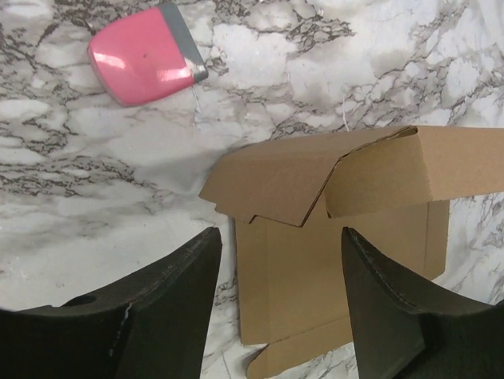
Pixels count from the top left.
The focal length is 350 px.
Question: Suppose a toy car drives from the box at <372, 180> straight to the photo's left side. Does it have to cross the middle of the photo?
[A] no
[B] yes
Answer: B

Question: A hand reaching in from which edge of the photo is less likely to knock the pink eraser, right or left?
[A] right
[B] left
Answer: A

